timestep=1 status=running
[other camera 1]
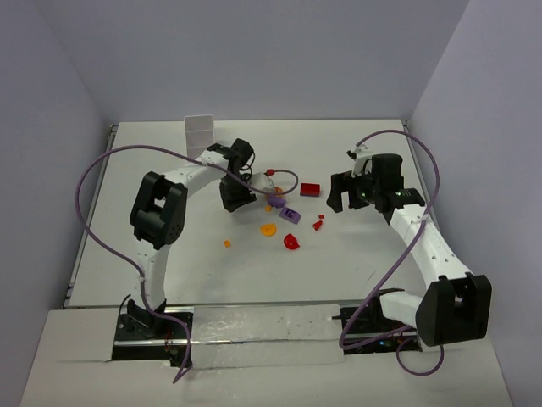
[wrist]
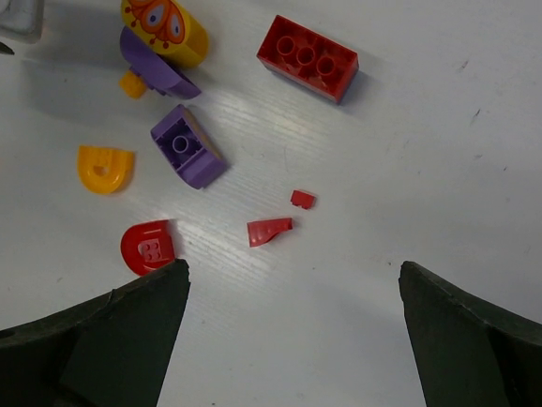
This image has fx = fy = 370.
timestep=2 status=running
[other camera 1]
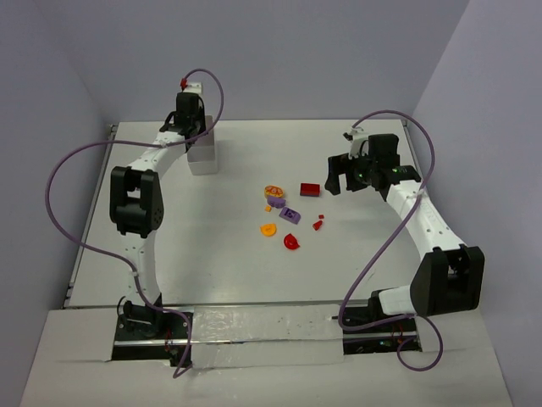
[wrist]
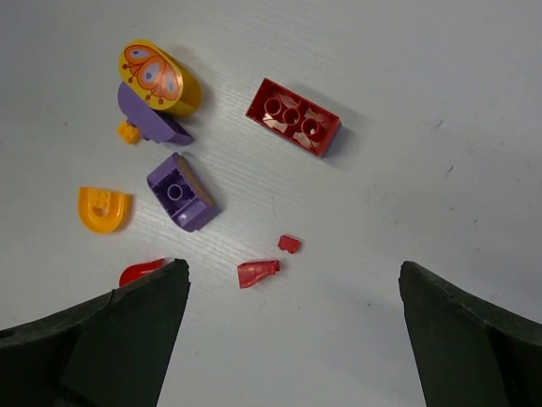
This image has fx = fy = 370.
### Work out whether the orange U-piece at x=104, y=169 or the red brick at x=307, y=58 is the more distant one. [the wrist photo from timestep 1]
The orange U-piece.

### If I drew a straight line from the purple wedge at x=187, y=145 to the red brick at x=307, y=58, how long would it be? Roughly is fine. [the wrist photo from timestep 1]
About 4 in.

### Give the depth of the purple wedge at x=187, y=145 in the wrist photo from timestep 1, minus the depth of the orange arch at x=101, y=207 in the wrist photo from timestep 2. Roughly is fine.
-2 in.

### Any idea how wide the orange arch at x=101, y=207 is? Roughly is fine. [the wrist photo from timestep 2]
About 2 in.

